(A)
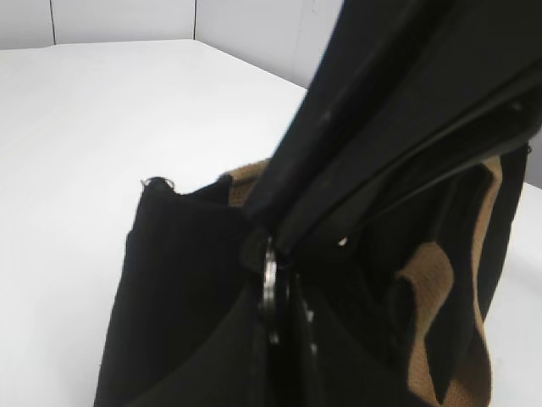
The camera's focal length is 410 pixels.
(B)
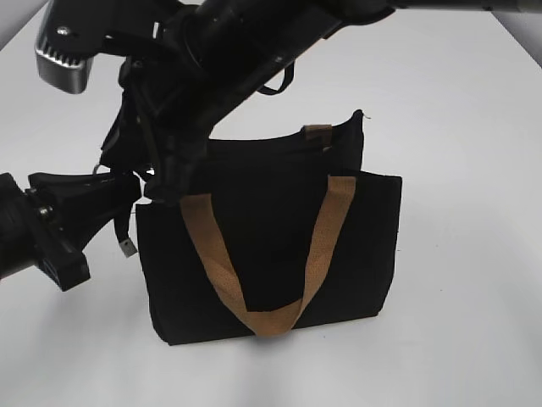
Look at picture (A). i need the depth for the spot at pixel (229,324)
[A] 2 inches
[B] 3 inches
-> [B] 3 inches
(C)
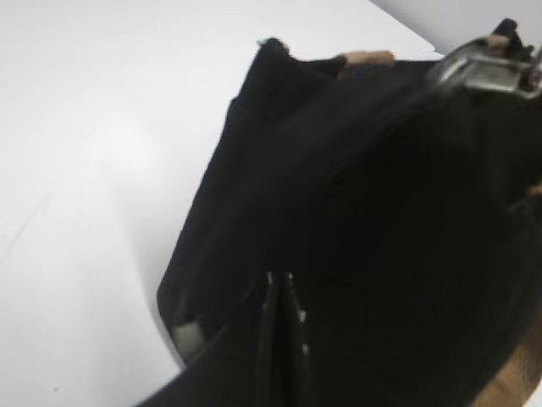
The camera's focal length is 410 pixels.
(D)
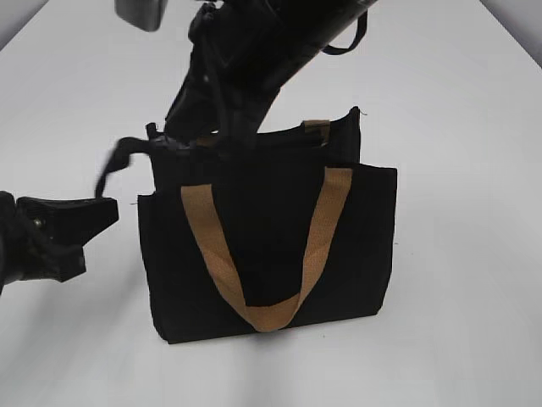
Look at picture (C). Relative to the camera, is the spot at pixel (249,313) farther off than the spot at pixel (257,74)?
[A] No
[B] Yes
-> [A] No
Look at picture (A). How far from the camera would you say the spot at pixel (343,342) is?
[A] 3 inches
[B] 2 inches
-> [A] 3 inches
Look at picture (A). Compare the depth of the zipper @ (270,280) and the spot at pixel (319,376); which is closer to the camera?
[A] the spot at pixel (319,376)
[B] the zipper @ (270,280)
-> [A] the spot at pixel (319,376)
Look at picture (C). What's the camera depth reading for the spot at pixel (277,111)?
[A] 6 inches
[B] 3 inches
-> [A] 6 inches
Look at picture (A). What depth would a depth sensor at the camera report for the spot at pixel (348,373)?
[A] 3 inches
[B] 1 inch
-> [A] 3 inches
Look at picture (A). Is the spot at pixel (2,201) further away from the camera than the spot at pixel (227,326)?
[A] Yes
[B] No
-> [A] Yes
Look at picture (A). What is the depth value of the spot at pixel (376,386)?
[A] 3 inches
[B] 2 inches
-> [A] 3 inches
